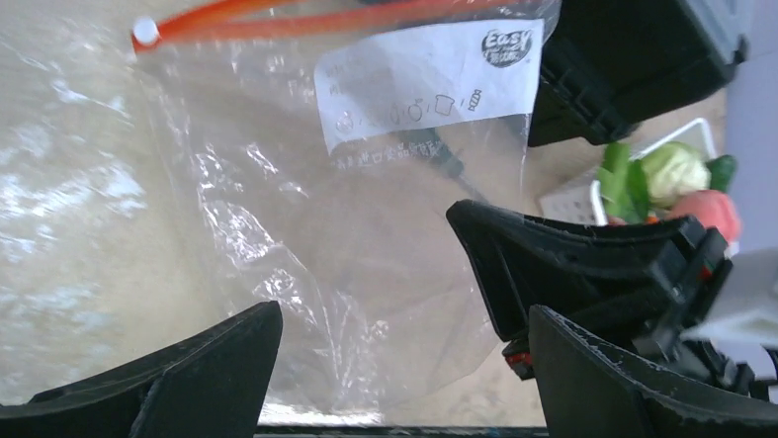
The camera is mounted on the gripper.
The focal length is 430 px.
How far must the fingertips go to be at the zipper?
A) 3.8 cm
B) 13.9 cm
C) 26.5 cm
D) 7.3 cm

C)

